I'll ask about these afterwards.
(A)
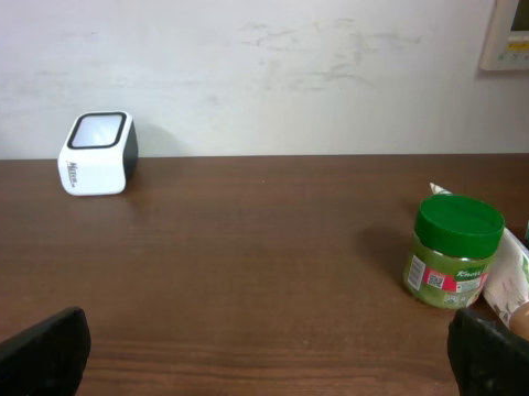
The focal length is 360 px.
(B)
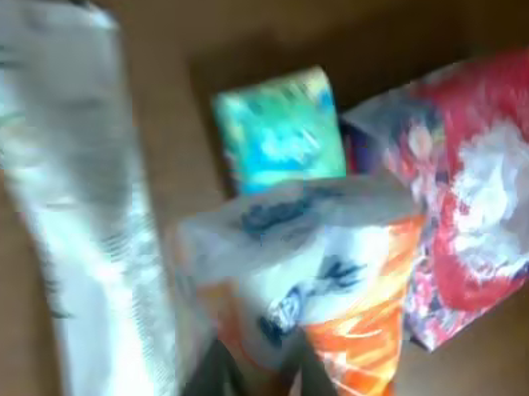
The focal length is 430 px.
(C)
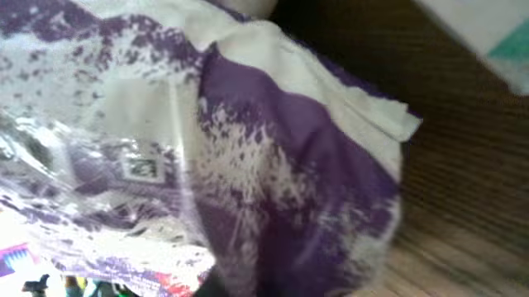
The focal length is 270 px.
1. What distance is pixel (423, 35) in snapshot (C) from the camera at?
0.073 m
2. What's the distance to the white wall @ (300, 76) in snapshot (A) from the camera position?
0.569 m
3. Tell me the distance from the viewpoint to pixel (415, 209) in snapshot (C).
0.084 m
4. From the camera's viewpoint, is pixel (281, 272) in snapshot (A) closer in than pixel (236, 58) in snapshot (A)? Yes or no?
Yes
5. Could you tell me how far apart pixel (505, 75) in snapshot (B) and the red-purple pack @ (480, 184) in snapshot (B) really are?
0.054 m
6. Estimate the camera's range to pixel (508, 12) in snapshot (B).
0.285 m
